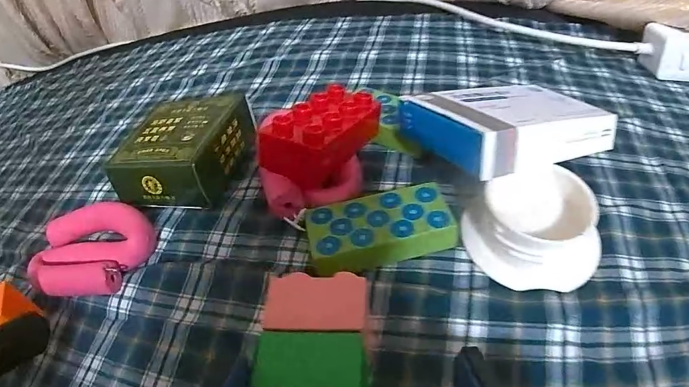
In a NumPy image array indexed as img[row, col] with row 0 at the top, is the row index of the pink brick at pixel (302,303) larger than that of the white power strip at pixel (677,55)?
Yes

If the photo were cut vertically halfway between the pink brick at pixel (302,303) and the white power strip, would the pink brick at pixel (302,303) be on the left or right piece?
Left

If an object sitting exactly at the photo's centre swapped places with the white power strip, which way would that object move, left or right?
Right

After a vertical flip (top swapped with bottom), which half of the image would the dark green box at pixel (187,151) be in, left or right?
Left

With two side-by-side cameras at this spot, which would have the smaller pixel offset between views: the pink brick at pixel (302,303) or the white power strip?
The white power strip

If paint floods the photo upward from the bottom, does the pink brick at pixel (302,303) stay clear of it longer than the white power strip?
No

